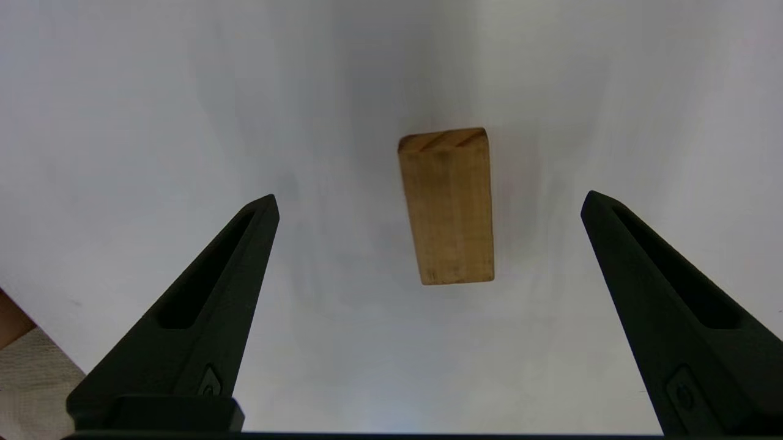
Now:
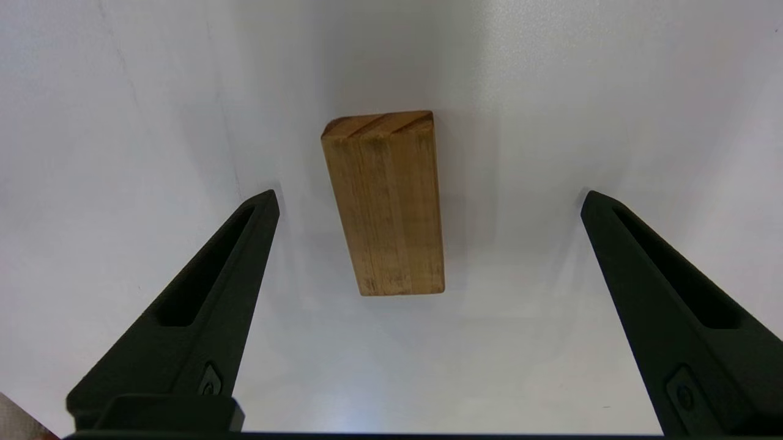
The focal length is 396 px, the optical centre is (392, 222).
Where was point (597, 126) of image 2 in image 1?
[626, 142]
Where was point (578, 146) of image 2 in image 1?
[610, 159]
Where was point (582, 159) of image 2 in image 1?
[613, 170]
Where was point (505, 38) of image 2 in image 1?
[547, 74]
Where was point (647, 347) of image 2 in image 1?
on the gripper
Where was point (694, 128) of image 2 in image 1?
[711, 141]
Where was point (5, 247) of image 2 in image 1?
[121, 256]
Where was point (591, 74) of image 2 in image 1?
[619, 100]
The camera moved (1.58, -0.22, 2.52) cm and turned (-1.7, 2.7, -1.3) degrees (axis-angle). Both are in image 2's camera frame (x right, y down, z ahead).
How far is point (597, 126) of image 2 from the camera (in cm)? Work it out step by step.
Match in image 1: (626, 142)
Lens distortion: small
With the camera's turn undone = (626, 142) rotated by (1.7, -2.7, 1.3) degrees = (605, 137)
Shift in y = 137 - 126 = 11 px
Pixels from centre = 137 - 222 = -85 px
Depth = (focal length * move down - pixels from centre * move ahead) / shift = (396 * (-0.22) - (-85) * 2.52) / 11 = (-87.12 - (-214.2)) / 11 = 127.08 / 11 = 11.6 cm
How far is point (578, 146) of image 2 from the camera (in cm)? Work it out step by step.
Match in image 1: (610, 159)
Lens distortion: small
With the camera's turn undone = (610, 159) rotated by (1.7, -2.7, 1.3) degrees = (589, 153)
Shift in x = 589 - 578 = 11 px
Pixels from centre = 589 - 392 = 197 px
Depth = (focal length * move right - pixels from centre * move ahead) / shift = (396 * 1.58 - 197 * 2.52) / 11 = (625.68 - 496.44) / 11 = 129.24 / 11 = 11.7 cm
